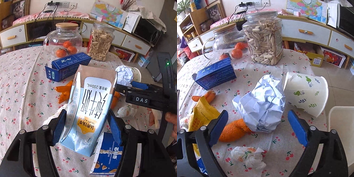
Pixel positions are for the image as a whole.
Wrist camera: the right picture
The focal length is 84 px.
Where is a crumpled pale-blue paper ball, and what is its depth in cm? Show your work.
Pixel: (263, 103)
Edges: (253, 88), (280, 123)
Size in pixels = √((280 − 253)² + (123 − 88)²) = 44 px
Actual size ≈ 6.9 cm
Depth = focal length × actual size ÷ size in pixels = 84 × 6.9 ÷ 44 = 13.2 cm
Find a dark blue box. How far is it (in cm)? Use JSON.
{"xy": [216, 74], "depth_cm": 18.5}
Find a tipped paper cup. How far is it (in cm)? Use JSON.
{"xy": [305, 94], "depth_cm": 12.0}
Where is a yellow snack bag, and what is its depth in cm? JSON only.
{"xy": [202, 116], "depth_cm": 14.0}
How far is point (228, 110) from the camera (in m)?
0.173
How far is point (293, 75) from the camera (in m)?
0.133
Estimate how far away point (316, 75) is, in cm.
58.2
